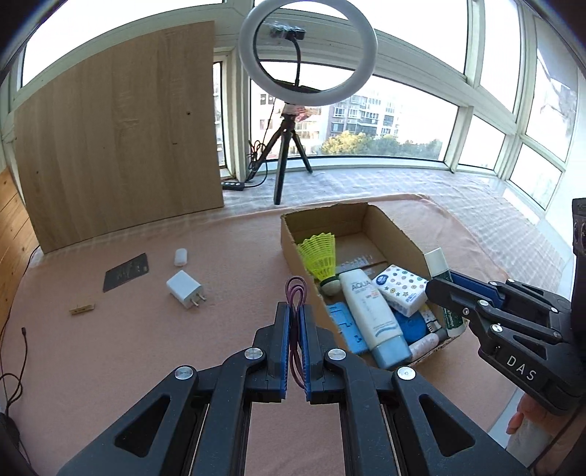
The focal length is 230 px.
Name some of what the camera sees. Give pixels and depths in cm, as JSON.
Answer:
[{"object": "dark card", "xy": [126, 272], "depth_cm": 35.0}, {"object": "tissue pack", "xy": [401, 289], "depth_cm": 29.6}, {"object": "wooden board", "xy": [117, 139], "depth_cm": 33.3}, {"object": "cardboard box", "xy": [385, 227], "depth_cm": 39.8}, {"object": "yellow shuttlecock", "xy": [321, 256], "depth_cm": 33.8}, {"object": "white charger plug", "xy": [185, 288], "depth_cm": 31.1}]

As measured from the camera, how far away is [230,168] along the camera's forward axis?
0.595m

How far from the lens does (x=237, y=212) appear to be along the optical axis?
49.8 cm

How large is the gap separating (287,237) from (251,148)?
0.325 metres

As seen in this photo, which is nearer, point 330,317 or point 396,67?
point 330,317

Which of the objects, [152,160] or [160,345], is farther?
[152,160]

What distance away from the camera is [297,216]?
15.01 inches

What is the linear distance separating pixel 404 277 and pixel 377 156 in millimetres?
659

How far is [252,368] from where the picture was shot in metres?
0.073

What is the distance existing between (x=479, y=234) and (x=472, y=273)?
224mm

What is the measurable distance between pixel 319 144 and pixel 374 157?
25.0cm

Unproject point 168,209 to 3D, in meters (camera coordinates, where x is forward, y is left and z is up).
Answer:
(0.464, 0.289, 0.091)

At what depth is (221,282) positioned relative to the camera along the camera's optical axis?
0.355 m

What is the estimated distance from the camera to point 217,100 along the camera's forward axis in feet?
1.581

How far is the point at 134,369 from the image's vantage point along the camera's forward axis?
0.745 ft

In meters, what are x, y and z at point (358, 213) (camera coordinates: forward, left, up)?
(0.429, -0.130, 0.070)

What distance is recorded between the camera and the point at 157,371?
0.235 m

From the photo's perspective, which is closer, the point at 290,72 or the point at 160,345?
the point at 160,345
